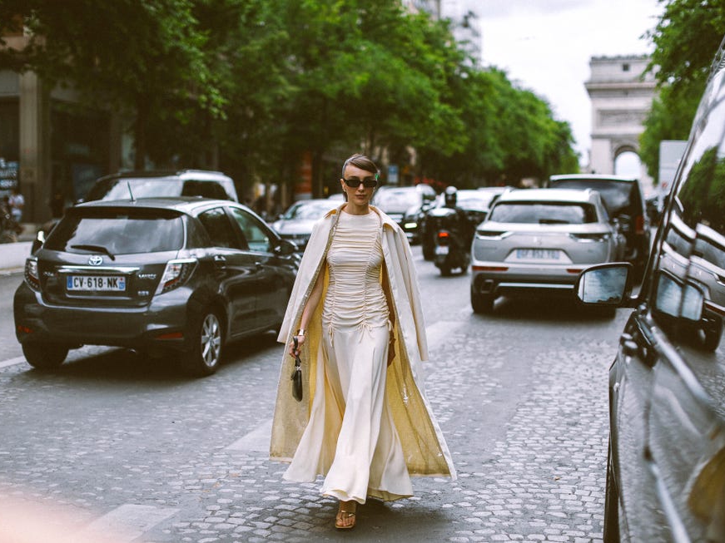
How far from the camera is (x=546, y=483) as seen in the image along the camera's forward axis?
5.44 metres

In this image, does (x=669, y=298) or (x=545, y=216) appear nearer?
(x=669, y=298)

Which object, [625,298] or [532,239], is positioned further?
[532,239]

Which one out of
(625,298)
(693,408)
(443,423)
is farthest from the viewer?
(443,423)

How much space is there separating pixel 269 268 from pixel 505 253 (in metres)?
4.06

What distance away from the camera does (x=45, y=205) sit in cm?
3236

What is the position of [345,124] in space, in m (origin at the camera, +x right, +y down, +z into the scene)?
(-0.63, -5.59, 40.18)

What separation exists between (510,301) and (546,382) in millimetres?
7116

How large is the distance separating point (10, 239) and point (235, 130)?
10.7 m

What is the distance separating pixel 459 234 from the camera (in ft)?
66.1

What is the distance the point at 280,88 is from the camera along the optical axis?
33.0m

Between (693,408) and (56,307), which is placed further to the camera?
(56,307)

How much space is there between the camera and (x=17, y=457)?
588cm

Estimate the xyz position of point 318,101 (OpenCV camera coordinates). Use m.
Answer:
(-1.62, -6.25, 38.77)

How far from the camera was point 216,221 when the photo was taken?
9.42 meters

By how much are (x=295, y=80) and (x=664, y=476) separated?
119 ft

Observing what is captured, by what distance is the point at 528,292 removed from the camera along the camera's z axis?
43.1 ft

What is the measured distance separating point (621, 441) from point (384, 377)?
1.84 m

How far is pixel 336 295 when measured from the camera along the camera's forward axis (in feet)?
15.6

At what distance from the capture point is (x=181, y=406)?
7505 millimetres

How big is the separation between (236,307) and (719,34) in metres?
11.7

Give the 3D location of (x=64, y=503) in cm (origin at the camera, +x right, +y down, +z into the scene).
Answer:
(-140, 109, 499)

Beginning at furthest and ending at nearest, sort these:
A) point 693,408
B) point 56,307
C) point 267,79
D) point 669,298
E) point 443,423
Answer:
point 267,79
point 56,307
point 443,423
point 669,298
point 693,408
